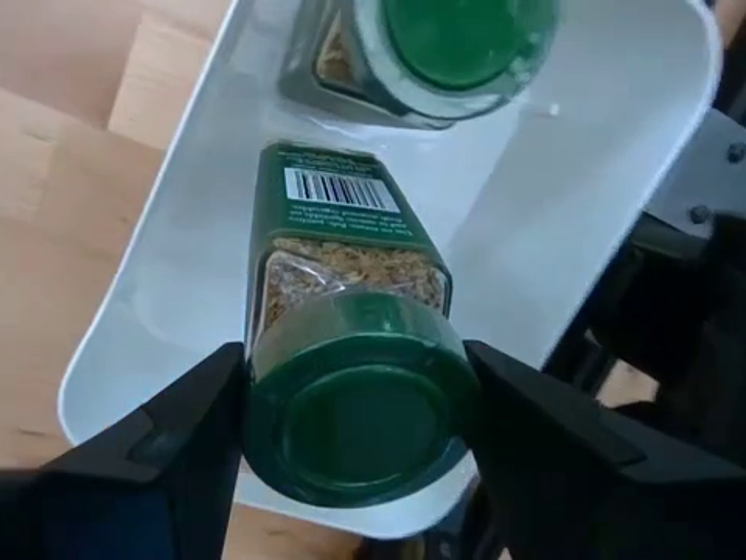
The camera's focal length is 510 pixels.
<question>which direction should the robot hand go, and how much, to face the green-lidded jar near x=347, y=296 straight on
Reply in plain English.</question>
<answer>The offset is 0.4cm left and 1.9cm up.</answer>
